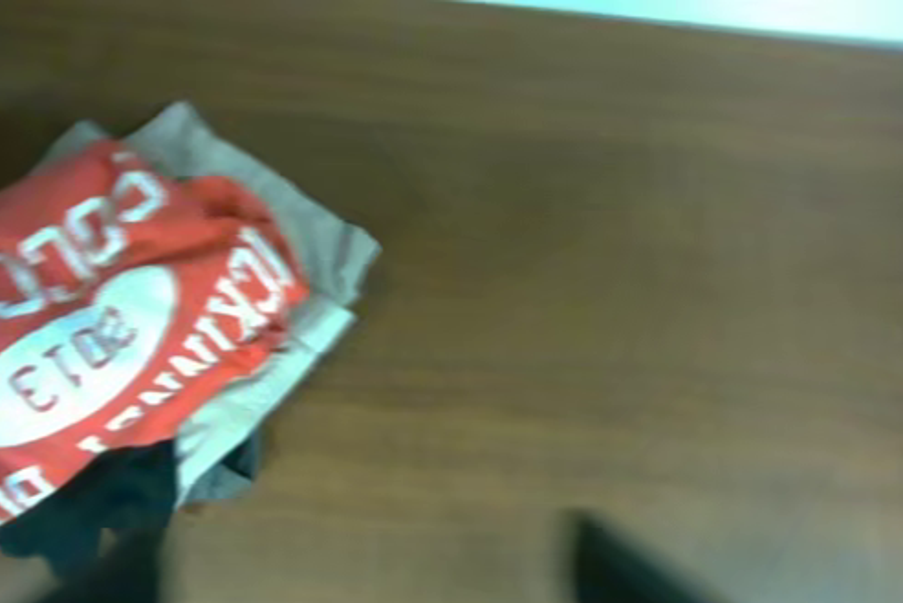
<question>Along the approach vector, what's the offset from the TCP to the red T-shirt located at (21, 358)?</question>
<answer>Approx. 205 millimeters</answer>
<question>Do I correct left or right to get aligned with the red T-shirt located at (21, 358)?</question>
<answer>Left</answer>
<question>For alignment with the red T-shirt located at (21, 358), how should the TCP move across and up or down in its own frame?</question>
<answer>186 millimeters to the left, then 79 millimeters down</answer>
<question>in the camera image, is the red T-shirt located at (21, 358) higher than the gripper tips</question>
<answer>Yes</answer>
